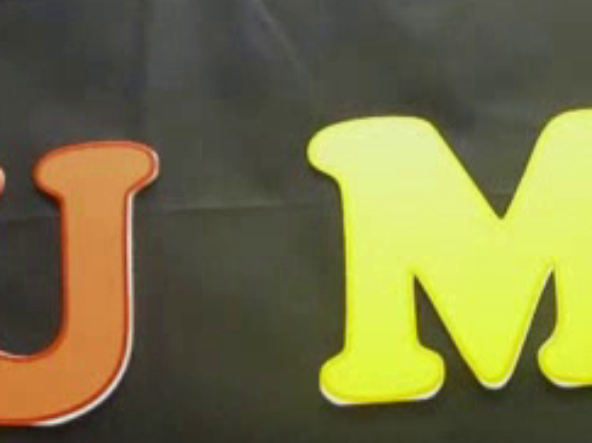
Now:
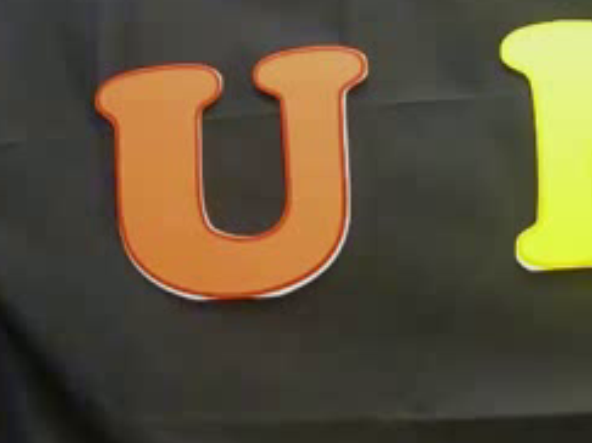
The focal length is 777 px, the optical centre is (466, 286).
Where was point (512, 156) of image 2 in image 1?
[318, 274]
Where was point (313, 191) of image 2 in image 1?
[94, 307]
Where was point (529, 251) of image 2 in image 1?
[336, 383]
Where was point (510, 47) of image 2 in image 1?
[320, 147]
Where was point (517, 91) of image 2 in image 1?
[326, 198]
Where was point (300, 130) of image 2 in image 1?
[83, 237]
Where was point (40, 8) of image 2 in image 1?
out of view
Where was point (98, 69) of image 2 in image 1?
out of view
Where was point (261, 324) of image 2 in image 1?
out of view
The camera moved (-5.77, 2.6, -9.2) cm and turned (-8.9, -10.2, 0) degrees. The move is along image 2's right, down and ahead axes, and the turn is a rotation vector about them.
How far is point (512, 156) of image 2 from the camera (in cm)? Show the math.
In image 1: (318, 274)
Lens distortion: too large to triangulate
Depth by eye ~ 75.9 cm
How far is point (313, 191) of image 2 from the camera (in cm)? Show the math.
In image 1: (94, 307)
Lens distortion: too large to triangulate
Depth by eye ~ 76.7 cm
